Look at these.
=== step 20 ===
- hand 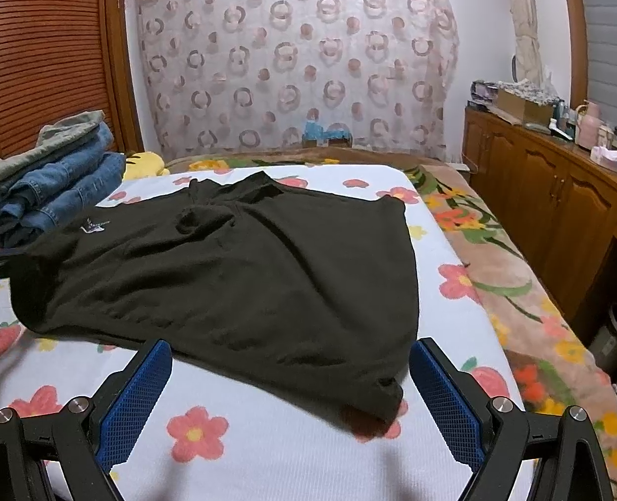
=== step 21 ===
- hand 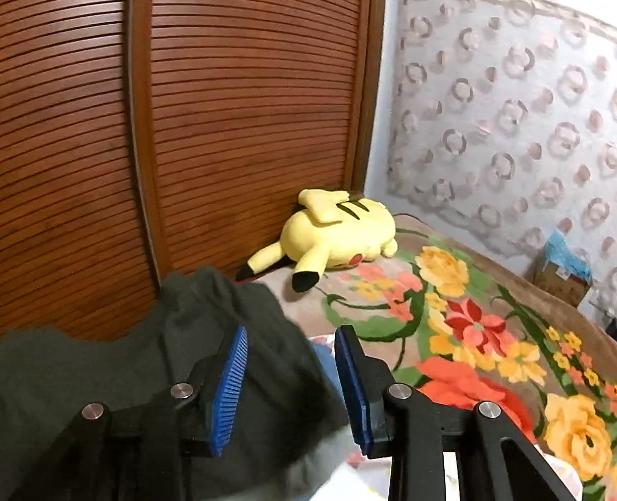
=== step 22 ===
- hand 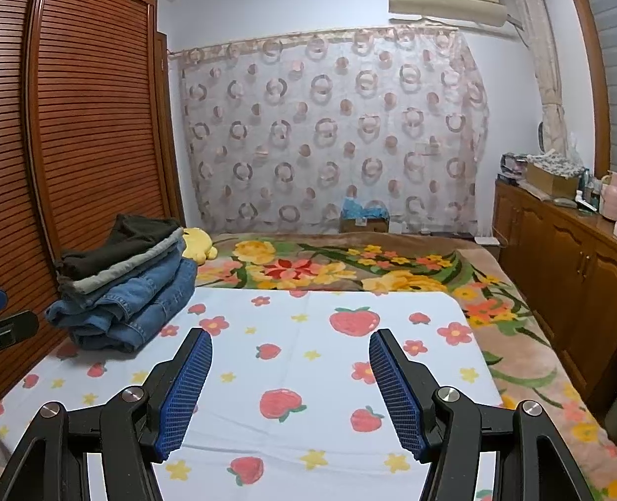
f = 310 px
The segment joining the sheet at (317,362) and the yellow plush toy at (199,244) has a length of 101.5 centimeters.
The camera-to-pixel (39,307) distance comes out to 64.5 centimeters.
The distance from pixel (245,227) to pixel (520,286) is 204.2 centimeters.
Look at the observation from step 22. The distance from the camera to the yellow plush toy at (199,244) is 127.6 centimeters.
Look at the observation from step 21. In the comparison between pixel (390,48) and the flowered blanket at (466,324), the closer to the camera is the flowered blanket at (466,324).
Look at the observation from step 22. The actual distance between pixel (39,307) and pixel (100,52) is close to 93.4 centimeters.
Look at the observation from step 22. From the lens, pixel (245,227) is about 241.5 centimeters away.
